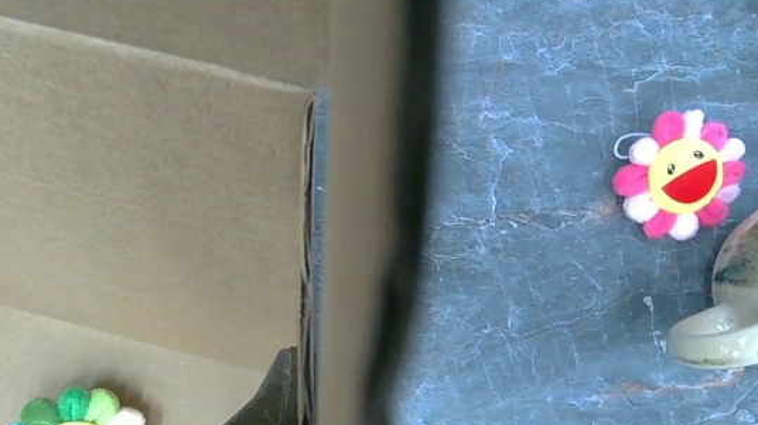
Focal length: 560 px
right shift needed to reach the flower-shaped toy seen at (678,185)? Yes or no?
=> yes
How far forward, along the gripper's axis, is the flower-shaped toy seen at (678,185) from the tips of the jaws, in centimetres?
=> approximately 14.5 centimetres
